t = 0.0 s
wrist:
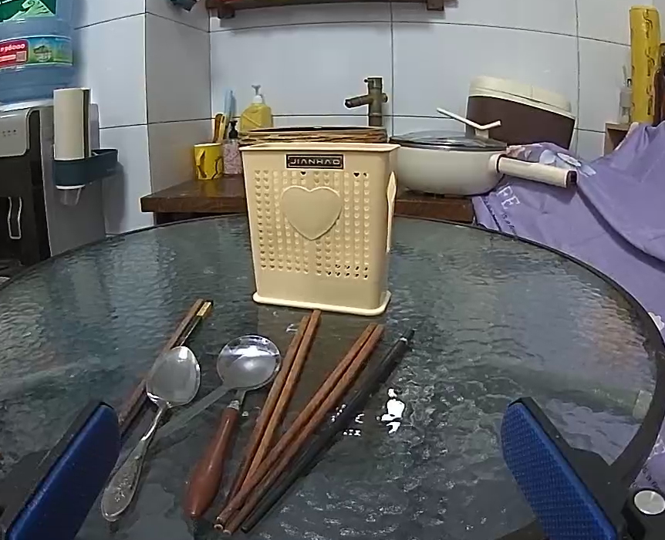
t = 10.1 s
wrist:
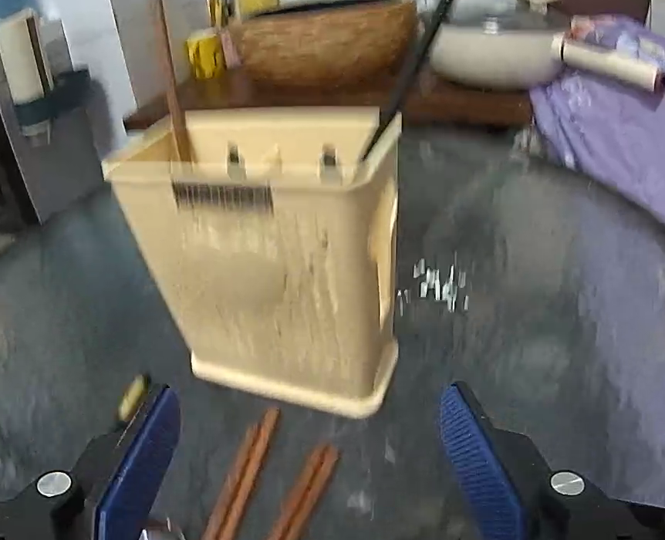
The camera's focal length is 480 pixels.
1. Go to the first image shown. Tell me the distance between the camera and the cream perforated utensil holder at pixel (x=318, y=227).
0.43 m
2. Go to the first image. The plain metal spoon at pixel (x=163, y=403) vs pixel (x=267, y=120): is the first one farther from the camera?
Nope
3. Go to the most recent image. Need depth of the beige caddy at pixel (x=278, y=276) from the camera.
0.22 m
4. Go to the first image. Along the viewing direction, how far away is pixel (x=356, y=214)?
0.42 m
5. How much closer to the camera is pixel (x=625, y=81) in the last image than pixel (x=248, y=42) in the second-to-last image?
0.81 m
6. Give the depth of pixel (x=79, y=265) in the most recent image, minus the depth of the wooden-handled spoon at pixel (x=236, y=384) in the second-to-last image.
0.13 m
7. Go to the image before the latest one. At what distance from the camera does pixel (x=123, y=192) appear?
1.18 m
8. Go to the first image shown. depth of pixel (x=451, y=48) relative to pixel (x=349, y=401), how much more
0.99 m
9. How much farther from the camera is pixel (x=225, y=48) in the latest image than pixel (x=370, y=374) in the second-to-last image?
0.72 m
